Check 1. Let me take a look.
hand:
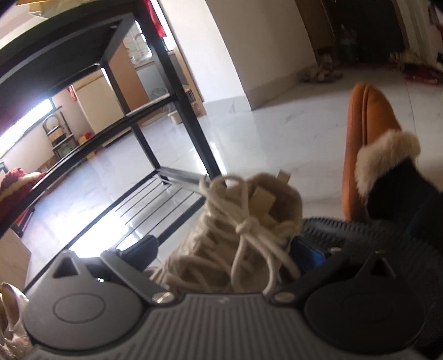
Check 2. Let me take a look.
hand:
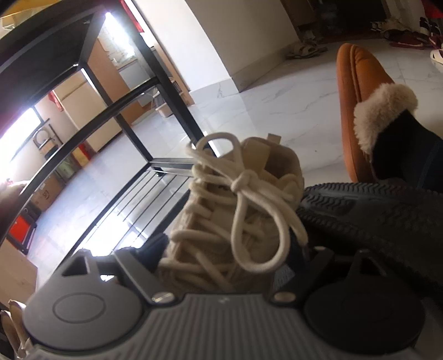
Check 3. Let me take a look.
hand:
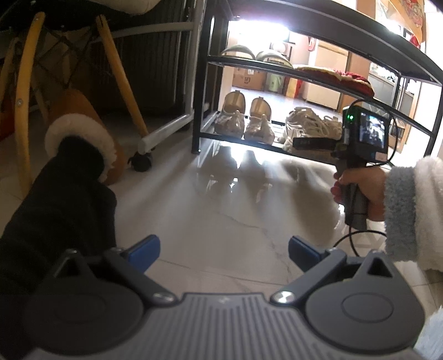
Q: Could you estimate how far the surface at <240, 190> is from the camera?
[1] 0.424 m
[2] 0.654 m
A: [1] 0.424 m
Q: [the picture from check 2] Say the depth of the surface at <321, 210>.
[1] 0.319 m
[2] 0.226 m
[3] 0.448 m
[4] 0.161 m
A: [2] 0.226 m
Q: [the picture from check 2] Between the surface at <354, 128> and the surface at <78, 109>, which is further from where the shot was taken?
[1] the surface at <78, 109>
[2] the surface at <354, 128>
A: [1] the surface at <78, 109>
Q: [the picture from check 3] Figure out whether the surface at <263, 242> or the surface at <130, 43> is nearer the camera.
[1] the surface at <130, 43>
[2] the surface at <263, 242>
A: [2] the surface at <263, 242>
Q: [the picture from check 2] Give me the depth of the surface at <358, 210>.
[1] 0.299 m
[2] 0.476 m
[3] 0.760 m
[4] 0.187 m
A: [4] 0.187 m
